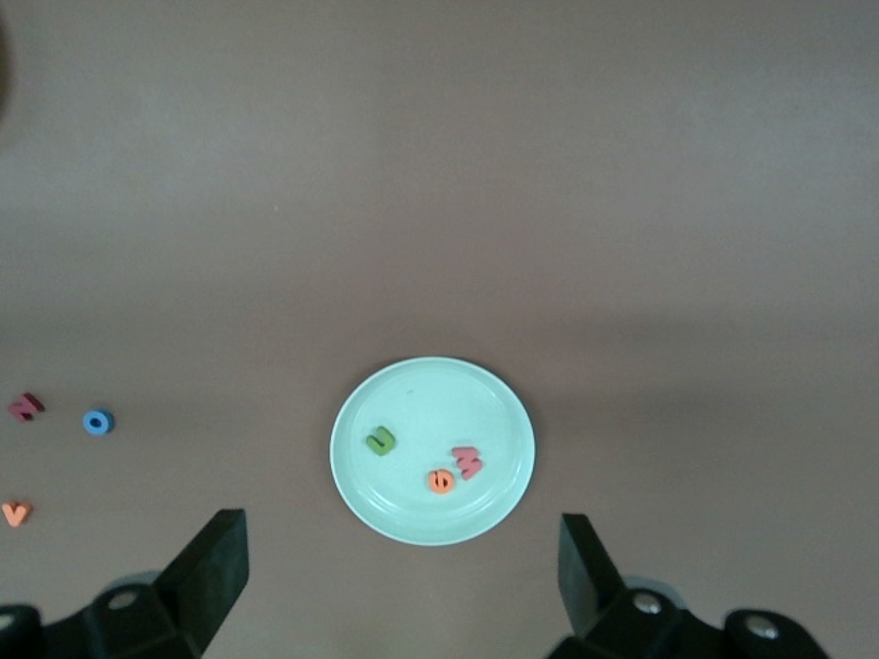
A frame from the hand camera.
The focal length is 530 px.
The estimated depth of the blue plate at [441, 404] from the camera is 521 mm.
From the hand's current position, the blue plate at [441, 404] is to the right.
